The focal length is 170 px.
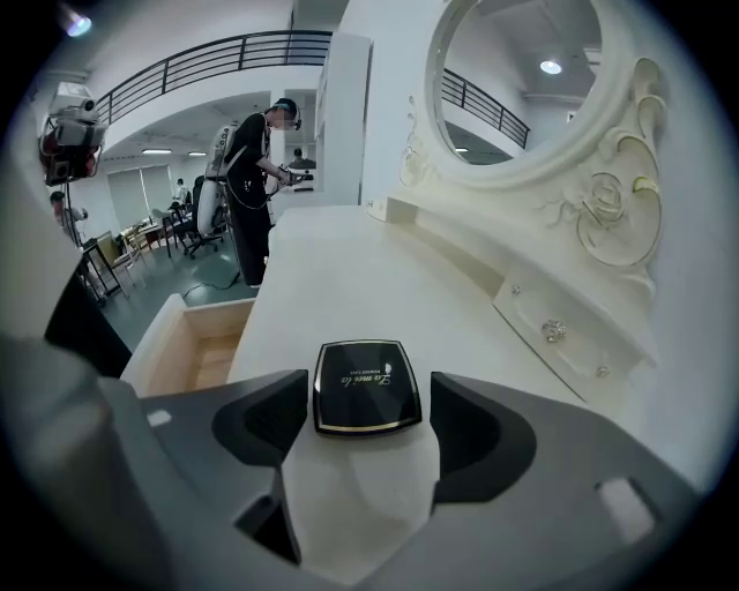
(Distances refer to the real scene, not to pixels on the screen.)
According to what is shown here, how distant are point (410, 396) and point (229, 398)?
3.50 inches

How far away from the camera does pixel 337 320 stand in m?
0.167

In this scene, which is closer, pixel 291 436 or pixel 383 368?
pixel 291 436

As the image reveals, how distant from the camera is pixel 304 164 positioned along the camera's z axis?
1.736 metres

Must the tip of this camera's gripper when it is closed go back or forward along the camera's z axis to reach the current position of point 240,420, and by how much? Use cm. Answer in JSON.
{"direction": "back", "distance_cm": 6.8}

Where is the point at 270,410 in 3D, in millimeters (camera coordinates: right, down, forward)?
(-38, 44, 53)

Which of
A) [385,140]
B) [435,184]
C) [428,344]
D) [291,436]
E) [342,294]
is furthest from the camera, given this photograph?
[385,140]

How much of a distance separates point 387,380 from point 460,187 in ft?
1.304

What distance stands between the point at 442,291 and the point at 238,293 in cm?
155.1

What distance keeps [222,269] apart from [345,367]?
208.6 centimetres

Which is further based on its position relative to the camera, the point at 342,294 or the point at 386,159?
the point at 386,159

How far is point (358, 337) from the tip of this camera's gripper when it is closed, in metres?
0.048

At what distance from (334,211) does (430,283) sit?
48.2 centimetres

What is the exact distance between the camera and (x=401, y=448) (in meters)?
0.083

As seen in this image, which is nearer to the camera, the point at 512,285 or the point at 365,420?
the point at 365,420

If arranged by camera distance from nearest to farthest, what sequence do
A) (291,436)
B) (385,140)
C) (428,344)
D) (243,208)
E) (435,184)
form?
1. (291,436)
2. (428,344)
3. (435,184)
4. (385,140)
5. (243,208)

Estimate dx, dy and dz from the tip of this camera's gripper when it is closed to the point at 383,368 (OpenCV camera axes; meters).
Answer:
(0.016, -0.004, 0.003)

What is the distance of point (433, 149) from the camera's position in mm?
357

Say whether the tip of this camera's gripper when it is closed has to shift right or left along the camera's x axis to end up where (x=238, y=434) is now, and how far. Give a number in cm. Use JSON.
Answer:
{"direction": "left", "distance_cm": 3.3}

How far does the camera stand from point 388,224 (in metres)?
0.459

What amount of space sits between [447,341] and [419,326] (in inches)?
1.19

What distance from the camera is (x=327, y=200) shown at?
1.031 m

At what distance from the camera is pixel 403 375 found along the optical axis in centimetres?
11.2

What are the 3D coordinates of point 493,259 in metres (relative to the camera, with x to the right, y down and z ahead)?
(0.222, -0.064, 0.273)

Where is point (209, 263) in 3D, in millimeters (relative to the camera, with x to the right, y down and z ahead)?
(-1844, -352, 1558)

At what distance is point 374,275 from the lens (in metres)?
0.240

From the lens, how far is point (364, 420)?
96 mm
